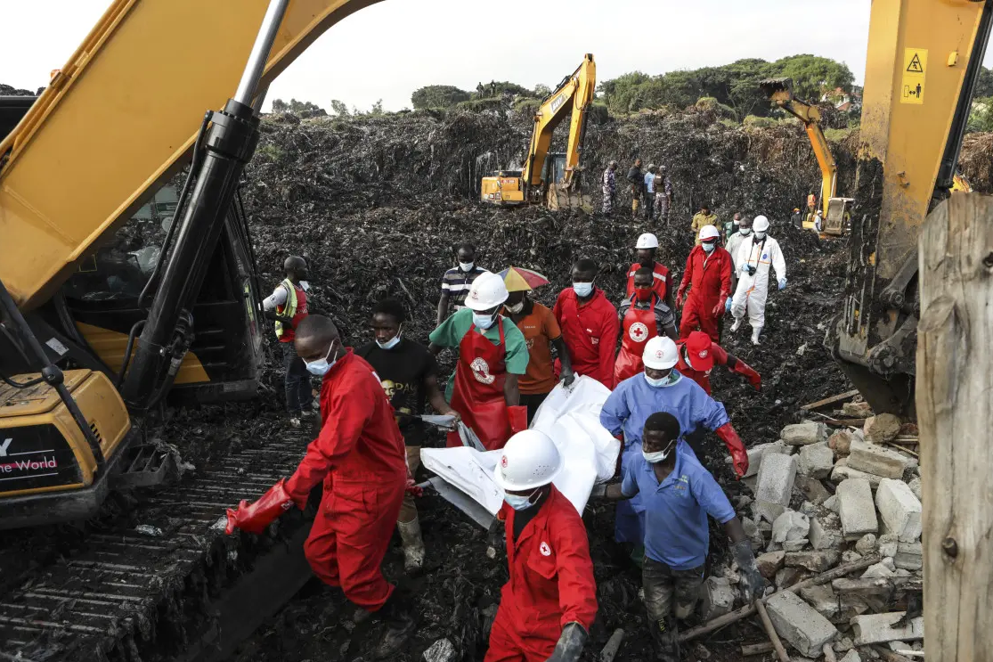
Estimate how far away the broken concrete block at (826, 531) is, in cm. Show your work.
Edge pixels: (828, 514), (827, 549)
Real size ≈ 24.4 cm
Apparent size = sqrt((828 - 827)^2 + (549 - 514)^2) = 35 px
Focal length ≈ 690 px
Depth = focal length * real size / apparent size = 690 * 24.4 / 35 = 481.0 cm
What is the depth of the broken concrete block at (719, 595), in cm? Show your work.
Edge pixels: (712, 575), (712, 619)
Real size ≈ 27.9 cm
Apparent size = 619 - 575 = 44 px
Depth = focal length * real size / apparent size = 690 * 27.9 / 44 = 437.5 cm
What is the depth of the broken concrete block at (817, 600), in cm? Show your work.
Edge pixels: (801, 588), (834, 616)
Real size ≈ 27.3 cm
Apparent size = sqrt((834 - 801)^2 + (616 - 588)^2) = 43 px
Depth = focal length * real size / apparent size = 690 * 27.3 / 43 = 438.1 cm
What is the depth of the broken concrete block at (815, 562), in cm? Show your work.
Edge pixels: (784, 563), (838, 560)
Real size ≈ 36.8 cm
Apparent size = sqrt((838 - 784)^2 + (563 - 560)^2) = 54 px
Depth = focal length * real size / apparent size = 690 * 36.8 / 54 = 470.2 cm
